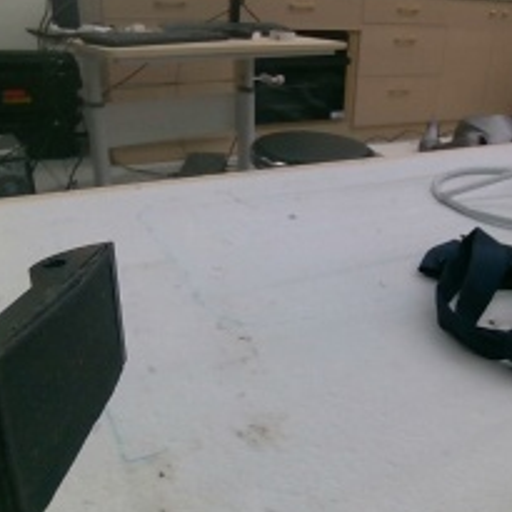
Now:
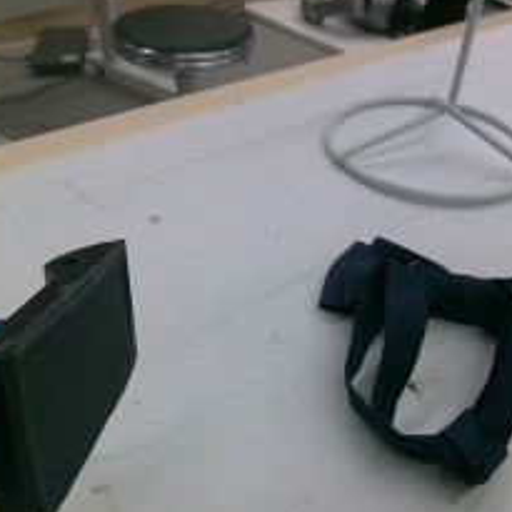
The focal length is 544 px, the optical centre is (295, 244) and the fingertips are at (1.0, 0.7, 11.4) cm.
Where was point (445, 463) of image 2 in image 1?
out of view
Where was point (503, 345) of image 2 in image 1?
out of view
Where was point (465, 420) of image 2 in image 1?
out of view
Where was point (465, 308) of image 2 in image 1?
out of view
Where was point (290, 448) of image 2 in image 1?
[387, 339]
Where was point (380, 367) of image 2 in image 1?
[463, 292]
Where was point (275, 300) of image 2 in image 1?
[383, 266]
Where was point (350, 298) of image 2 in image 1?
[444, 258]
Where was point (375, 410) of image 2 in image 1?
[459, 316]
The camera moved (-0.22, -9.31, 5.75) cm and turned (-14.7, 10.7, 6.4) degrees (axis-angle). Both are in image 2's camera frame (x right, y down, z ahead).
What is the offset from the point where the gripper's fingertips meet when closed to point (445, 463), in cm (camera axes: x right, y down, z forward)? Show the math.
In image 1: out of view, so can't triangulate
Depth ≈ 17.2 cm
Right of the camera = (x - centre x) · depth / focal length = (445 - 295) · 17.2 / 544 = 4.7 cm
Down from the camera = (y - centre y) · depth / focal length = (463 - 244) · 17.2 / 544 = 6.9 cm
Offset = (right, down, depth) - fingertips = (4.7, 6.9, 17.2) - (1.0, 0.7, 11.4) = (3.7, 6.2, 5.8) cm
Would the fingertips close on that exact spot? no
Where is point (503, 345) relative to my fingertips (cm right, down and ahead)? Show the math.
In image 1: out of view, so can't triangulate
Depth ≈ 19.7 cm
Right of the camera = (x - centre x) · depth / focal length = (503 - 295) · 19.7 / 544 = 7.5 cm
Down from the camera = (y - centre y) · depth / focal length = (345 - 244) · 19.7 / 544 = 3.7 cm
Offset = (right, down, depth) - fingertips = (7.5, 3.7, 19.7) - (1.0, 0.7, 11.4) = (6.5, 3.0, 8.3) cm
Would the fingertips close on that exact spot? no
